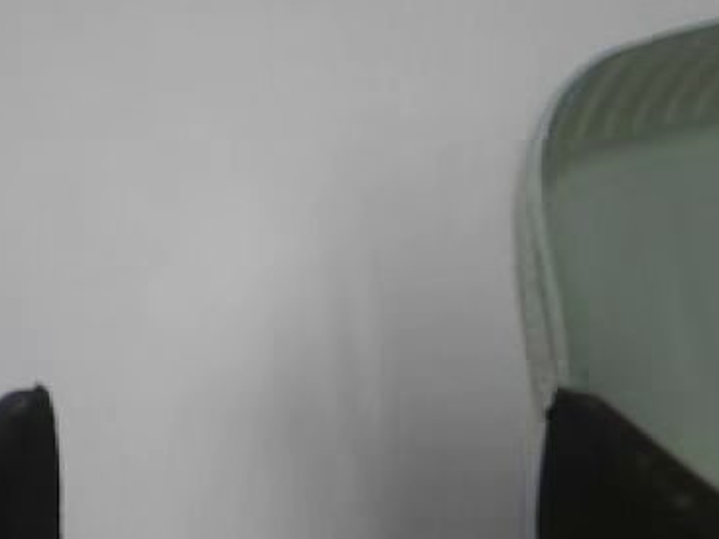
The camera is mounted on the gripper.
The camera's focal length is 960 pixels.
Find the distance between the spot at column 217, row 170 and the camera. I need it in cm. About 32.6 cm
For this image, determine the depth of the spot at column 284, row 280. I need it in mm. About 325 mm
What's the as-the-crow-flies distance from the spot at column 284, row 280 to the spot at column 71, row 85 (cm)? About 10.0 cm
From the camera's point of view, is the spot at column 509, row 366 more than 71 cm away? No
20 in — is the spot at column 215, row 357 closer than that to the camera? Yes
